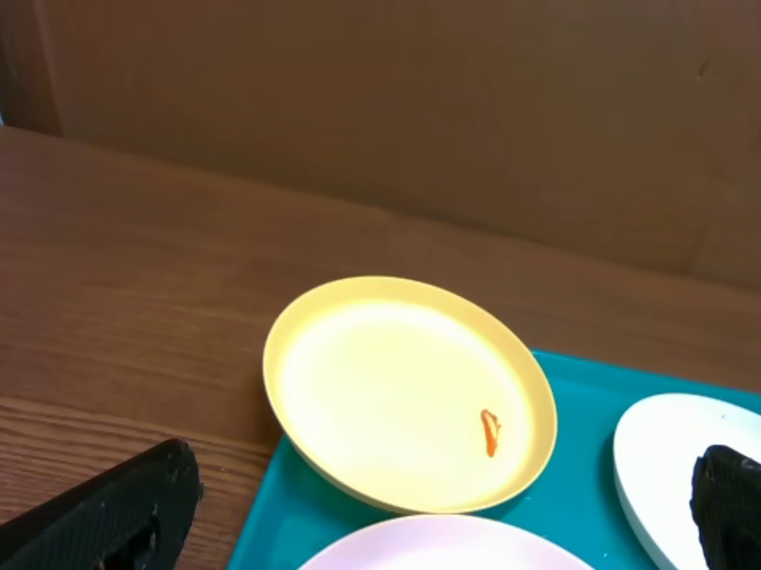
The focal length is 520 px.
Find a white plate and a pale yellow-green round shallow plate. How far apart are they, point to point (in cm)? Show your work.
White plate: pixel (674, 425), depth ≈ 36.3 cm
Pale yellow-green round shallow plate: pixel (400, 372), depth ≈ 34.6 cm
Offset across the image ≈ 19.7 cm
Depth offset = 36.3 - 34.6 = 1.7 cm
Distance = √(offset across the image² + depth offset²) = √(19.7² + 1.7²) = 19.8 cm
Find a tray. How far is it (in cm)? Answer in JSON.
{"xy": [305, 513], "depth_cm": 25.8}
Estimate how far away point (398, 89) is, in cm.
54.4
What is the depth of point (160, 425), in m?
0.28
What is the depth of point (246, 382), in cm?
32.6
